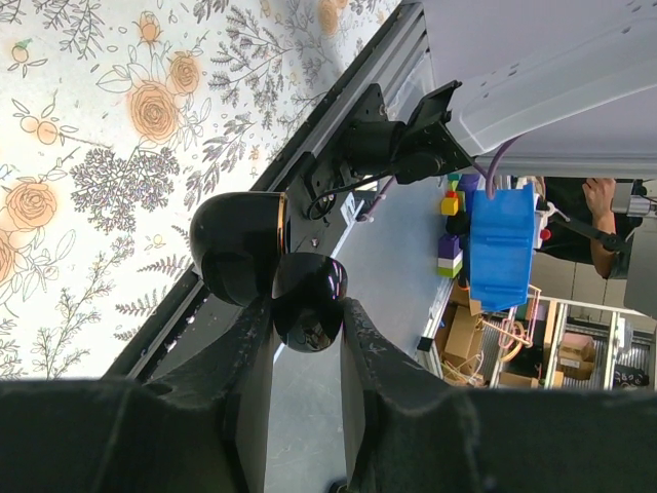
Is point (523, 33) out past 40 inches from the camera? No.
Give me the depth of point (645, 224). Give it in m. I'd say 0.954 metres.
